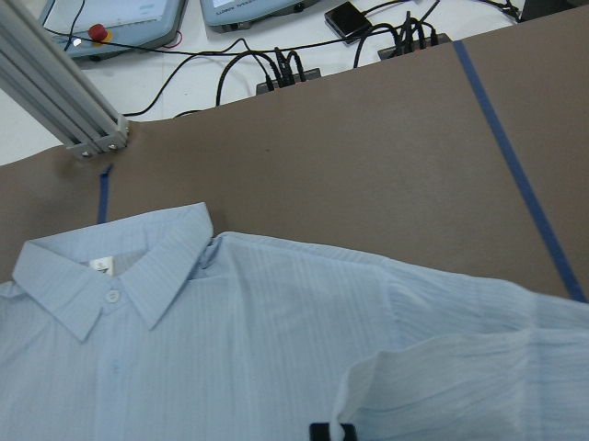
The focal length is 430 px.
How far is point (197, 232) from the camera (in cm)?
40.5
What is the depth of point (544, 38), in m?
0.42
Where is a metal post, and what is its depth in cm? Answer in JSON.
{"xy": [40, 75], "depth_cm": 38.5}
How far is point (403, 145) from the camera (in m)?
0.40
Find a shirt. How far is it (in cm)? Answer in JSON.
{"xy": [232, 335], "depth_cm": 35.5}
